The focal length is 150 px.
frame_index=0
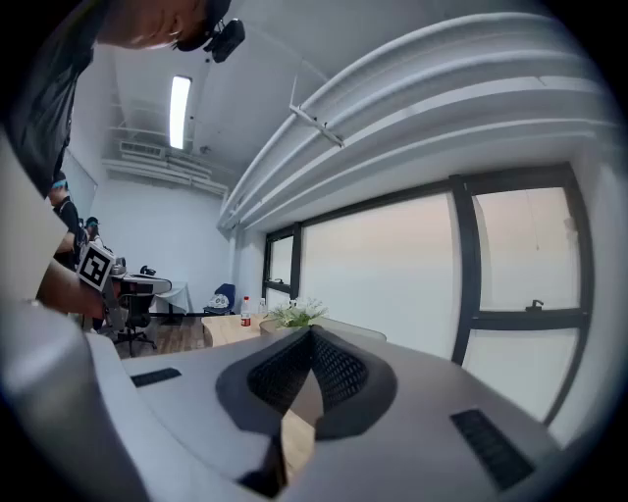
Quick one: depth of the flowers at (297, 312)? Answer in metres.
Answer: 0.46
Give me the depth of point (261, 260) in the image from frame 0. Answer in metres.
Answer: 2.42
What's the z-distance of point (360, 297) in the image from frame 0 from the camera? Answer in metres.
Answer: 1.18
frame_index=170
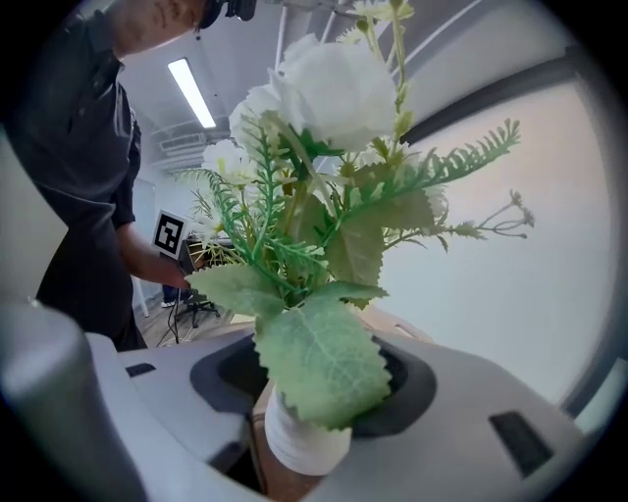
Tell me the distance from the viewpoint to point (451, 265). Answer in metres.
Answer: 0.58
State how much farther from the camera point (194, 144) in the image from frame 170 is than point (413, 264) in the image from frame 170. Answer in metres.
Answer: 1.07
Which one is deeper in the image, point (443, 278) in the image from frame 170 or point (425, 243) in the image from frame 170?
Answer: point (425, 243) in the image from frame 170
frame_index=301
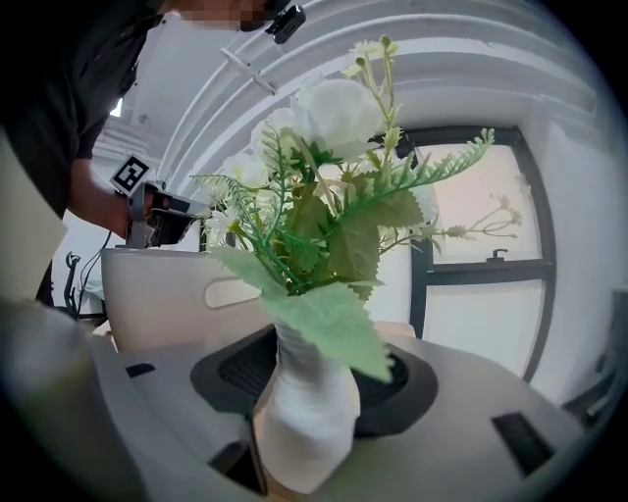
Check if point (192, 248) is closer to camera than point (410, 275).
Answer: no
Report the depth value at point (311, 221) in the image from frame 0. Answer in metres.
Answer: 1.70
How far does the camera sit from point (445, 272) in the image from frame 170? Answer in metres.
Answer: 0.61
